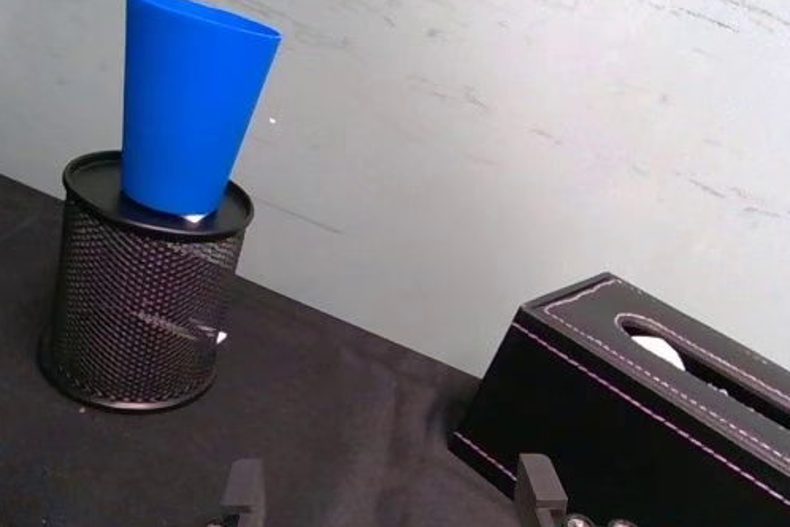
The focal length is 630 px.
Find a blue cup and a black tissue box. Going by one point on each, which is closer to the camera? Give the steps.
Blue cup: pixel (191, 102), depth ~ 23.9 cm
Black tissue box: pixel (663, 402), depth ~ 26.4 cm
Comparison: 23.9 < 26.4
Answer: blue cup
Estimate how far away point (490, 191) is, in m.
0.624
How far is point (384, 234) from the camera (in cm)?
67.3
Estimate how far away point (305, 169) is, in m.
0.672
